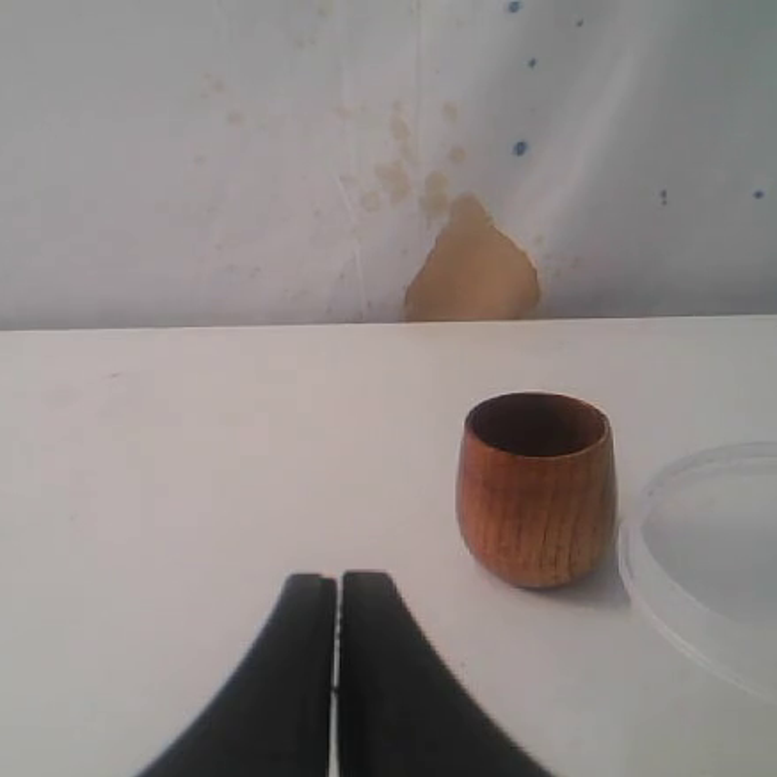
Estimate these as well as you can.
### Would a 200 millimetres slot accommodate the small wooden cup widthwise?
yes

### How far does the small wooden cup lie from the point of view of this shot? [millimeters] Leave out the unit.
381

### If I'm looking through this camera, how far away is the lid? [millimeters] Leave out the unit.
427

